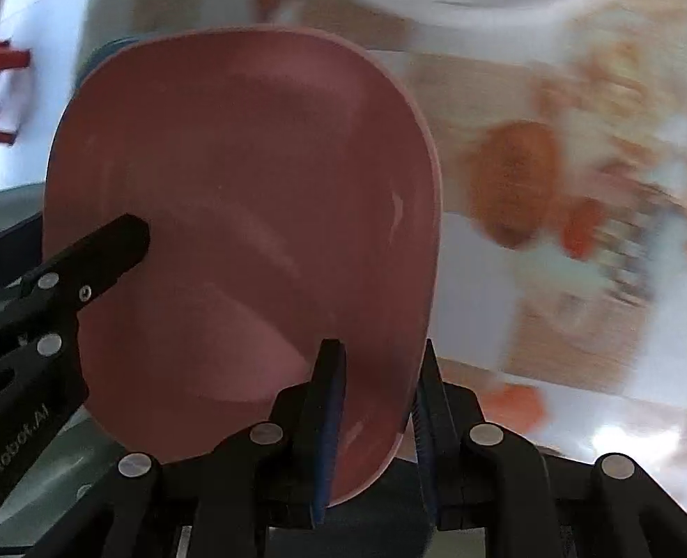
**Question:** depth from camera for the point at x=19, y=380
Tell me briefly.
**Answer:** Estimated at 7.3 cm.

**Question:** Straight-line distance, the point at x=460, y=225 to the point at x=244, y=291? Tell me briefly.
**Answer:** Roughly 9.4 cm in a straight line.

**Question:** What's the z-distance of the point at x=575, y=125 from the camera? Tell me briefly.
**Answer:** Somewhere near 15.0 cm.

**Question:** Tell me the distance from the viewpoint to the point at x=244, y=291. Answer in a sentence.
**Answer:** The camera is 15.0 cm from the point at x=244, y=291.

